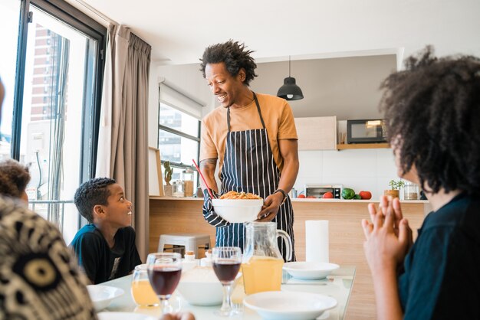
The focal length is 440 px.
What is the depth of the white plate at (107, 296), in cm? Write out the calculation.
Opposite edges: (88, 291), (124, 291)
Physical span: about 8.9 cm
Span in the image = 124 - 88 = 36 px
Depth = focal length * physical span / span in the image = 440 * 8.9 / 36 = 108.8 cm
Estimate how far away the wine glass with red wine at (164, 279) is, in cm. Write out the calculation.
Opposite edges: (164, 252), (164, 314)
Physical span: about 12.1 cm
Span in the image = 314 - 252 = 62 px
Depth = focal length * physical span / span in the image = 440 * 12.1 / 62 = 85.9 cm
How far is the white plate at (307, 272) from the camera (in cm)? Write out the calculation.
Opposite edges: (283, 266), (339, 267)
Physical span: about 18.5 cm
Span in the image = sqrt((339 - 283)^2 + (267 - 266)^2) = 56 px
Depth = focal length * physical span / span in the image = 440 * 18.5 / 56 = 145.4 cm
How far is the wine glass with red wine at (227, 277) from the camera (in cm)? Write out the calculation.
Opposite edges: (226, 246), (226, 316)
Physical span: about 15.3 cm
Span in the image = 316 - 246 = 70 px
Depth = focal length * physical span / span in the image = 440 * 15.3 / 70 = 96.2 cm
